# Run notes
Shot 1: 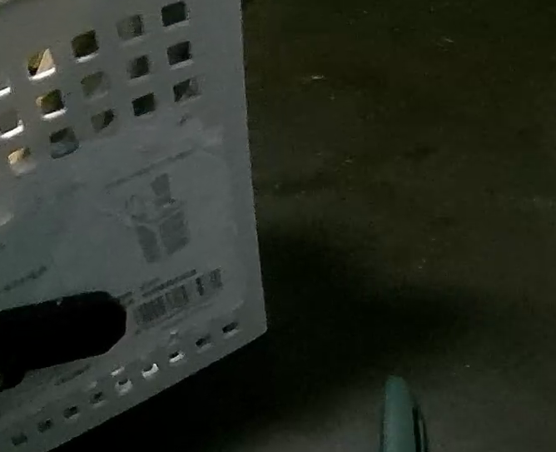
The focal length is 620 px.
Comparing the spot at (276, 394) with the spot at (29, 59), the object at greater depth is the spot at (276, 394).
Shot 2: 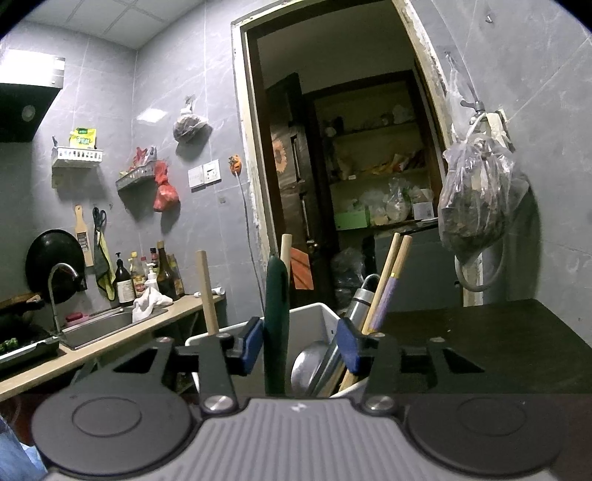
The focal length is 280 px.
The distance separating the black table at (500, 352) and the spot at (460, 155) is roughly 0.421 m.
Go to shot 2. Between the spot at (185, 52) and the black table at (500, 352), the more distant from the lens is the spot at (185, 52).
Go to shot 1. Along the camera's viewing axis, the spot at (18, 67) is 0.116 m out.
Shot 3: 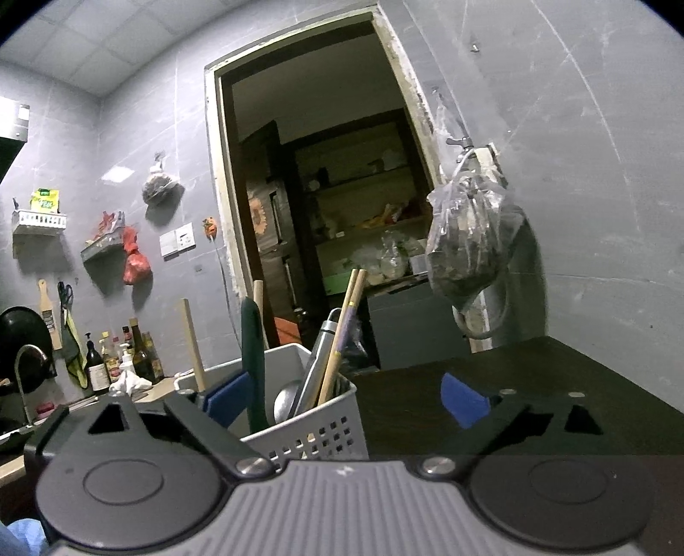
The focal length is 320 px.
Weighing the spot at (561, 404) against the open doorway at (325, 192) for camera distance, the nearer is the spot at (561, 404).
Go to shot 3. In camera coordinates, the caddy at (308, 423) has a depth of 0.195 m.
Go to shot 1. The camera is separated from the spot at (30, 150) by 0.128 m.
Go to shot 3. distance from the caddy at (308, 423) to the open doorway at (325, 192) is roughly 2.213 m
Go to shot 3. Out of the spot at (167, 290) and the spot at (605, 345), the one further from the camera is the spot at (167, 290).
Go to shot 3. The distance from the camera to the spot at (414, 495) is 0.044 m.
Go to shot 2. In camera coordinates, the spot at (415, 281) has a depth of 1.173 m.
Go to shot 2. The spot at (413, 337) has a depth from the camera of 0.480 m.
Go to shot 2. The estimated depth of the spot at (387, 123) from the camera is 1.866 m.
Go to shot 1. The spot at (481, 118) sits 0.311 m from the camera.
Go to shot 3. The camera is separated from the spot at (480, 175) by 0.631 m.
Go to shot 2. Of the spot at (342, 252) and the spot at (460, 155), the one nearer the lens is the spot at (460, 155).
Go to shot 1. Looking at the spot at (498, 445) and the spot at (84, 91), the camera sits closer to the spot at (84, 91).
